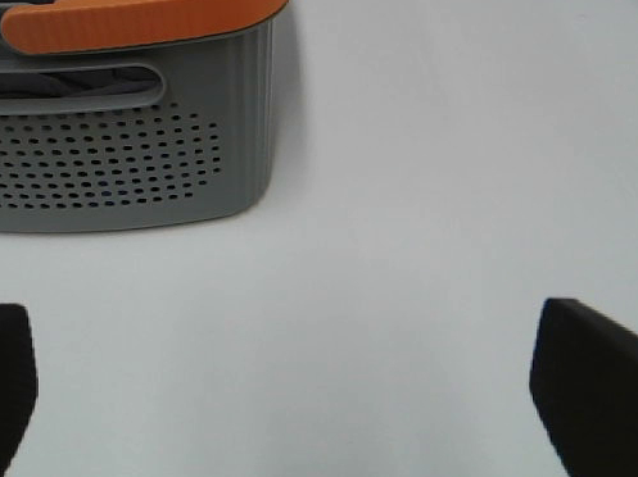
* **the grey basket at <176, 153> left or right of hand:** left
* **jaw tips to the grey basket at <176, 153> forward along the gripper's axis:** 26.6 cm
